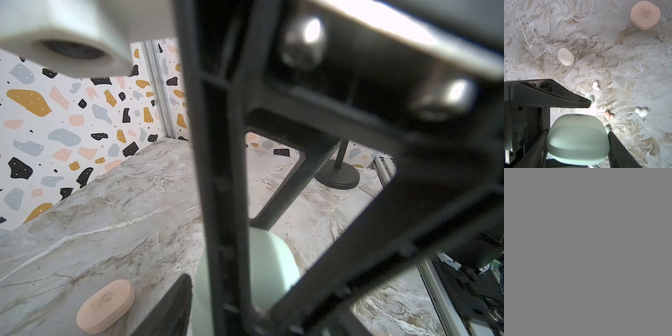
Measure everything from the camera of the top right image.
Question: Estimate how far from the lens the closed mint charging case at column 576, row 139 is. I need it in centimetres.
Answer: It's about 8.2 centimetres away.

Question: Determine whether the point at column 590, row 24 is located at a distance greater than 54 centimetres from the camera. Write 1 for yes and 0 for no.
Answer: 0

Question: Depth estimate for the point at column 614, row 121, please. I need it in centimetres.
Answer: 28.4 centimetres.

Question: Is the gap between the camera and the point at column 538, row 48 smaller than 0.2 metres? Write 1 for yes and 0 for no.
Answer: 0

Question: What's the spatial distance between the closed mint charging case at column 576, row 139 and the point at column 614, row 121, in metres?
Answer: Looks like 0.227 metres.

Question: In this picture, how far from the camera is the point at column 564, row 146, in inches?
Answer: Looks like 3.2 inches.

